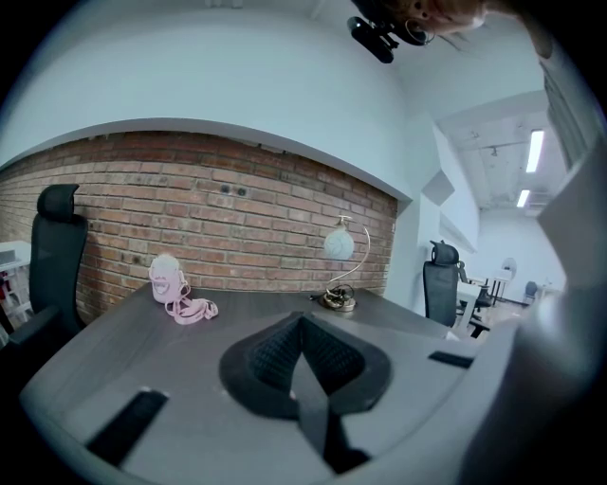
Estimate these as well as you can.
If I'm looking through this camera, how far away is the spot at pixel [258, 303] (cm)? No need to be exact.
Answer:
52 centimeters
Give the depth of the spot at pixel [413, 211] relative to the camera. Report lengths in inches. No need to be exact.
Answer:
33 inches
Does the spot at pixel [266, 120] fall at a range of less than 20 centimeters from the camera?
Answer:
No
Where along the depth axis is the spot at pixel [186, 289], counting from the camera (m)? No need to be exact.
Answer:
0.45 meters
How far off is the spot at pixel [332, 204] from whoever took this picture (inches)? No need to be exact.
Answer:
30 inches
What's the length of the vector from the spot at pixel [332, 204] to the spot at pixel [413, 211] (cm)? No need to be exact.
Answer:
62 centimeters
